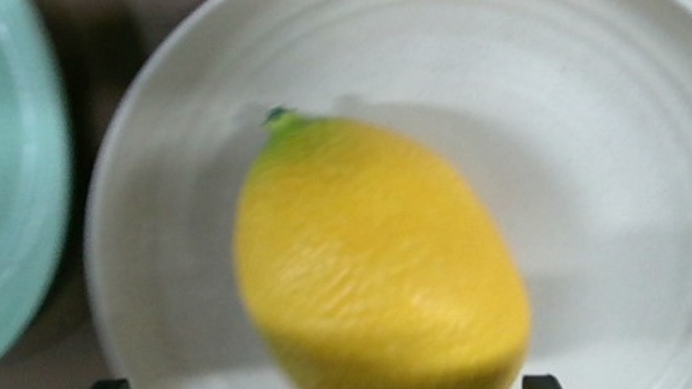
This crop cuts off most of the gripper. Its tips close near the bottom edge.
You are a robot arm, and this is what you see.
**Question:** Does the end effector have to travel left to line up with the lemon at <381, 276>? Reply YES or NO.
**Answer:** NO

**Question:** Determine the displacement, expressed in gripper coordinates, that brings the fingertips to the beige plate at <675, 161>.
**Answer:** right by 94 mm; up by 53 mm; forward by 21 mm

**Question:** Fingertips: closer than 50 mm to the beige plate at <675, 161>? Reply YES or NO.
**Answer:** NO

